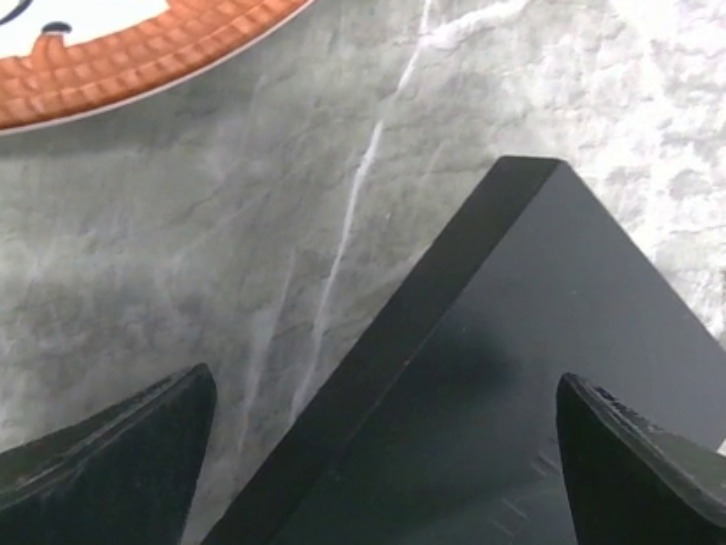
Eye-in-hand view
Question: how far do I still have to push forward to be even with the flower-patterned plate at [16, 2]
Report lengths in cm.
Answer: about 2.1cm

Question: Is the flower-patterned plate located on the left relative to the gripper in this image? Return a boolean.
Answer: true

